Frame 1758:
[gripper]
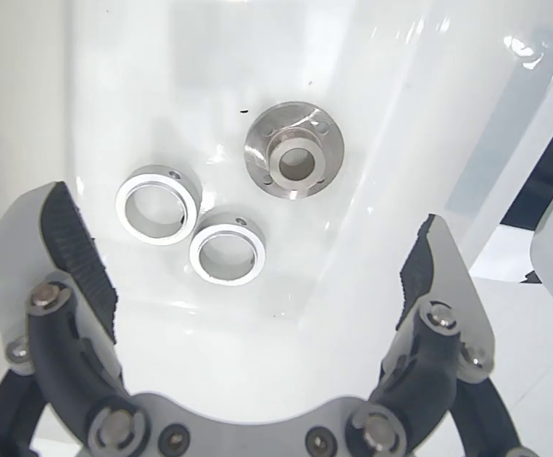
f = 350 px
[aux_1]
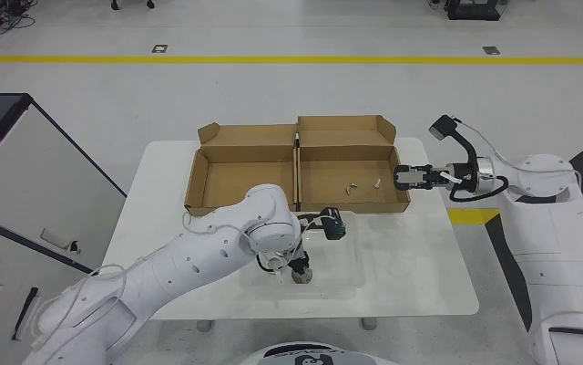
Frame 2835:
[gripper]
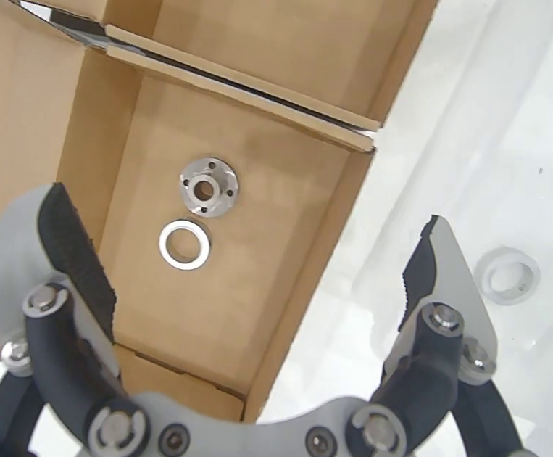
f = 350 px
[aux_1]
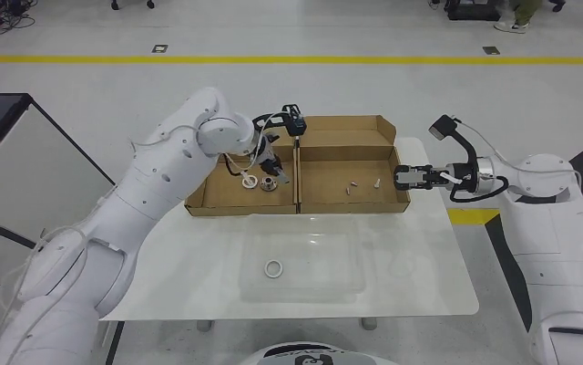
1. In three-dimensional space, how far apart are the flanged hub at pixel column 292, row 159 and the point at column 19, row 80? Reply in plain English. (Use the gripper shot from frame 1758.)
The segment joining the flanged hub at pixel column 292, row 159 and the point at column 19, row 80 has a length of 0.157 m.
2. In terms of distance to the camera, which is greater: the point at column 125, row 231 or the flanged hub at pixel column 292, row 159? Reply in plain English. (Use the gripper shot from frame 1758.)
Between the point at column 125, row 231 and the flanged hub at pixel column 292, row 159, the object deeper in the scene is the point at column 125, row 231.
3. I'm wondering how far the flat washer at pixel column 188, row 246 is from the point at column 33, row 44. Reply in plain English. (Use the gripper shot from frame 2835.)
As the crow flies, the point at column 33, row 44 to the flat washer at pixel column 188, row 246 is 0.284 m.
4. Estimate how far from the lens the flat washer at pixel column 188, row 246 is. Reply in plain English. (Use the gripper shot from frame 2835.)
Seen from the camera, the flat washer at pixel column 188, row 246 lies at a depth of 0.341 m.
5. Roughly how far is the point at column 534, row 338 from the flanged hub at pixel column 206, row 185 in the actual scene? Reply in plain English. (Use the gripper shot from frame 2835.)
Measured in 3D, the distance from the point at column 534, row 338 to the flanged hub at pixel column 206, row 185 is 0.341 m.
